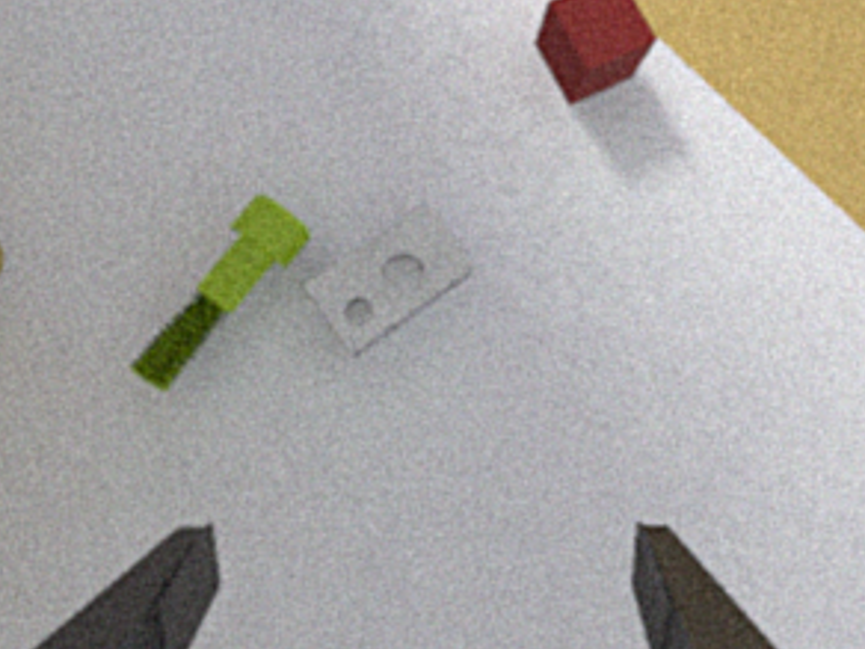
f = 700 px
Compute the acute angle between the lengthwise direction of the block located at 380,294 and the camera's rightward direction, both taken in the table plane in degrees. 36
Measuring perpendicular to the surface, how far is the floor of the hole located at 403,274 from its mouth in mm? 7
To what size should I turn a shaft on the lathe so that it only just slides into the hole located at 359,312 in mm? 12
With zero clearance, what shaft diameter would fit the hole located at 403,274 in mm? 19
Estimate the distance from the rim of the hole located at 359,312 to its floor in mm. 8
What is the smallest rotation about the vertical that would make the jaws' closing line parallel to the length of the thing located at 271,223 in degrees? 55
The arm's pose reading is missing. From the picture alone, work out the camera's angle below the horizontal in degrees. 82
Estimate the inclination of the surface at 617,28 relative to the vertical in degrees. 90
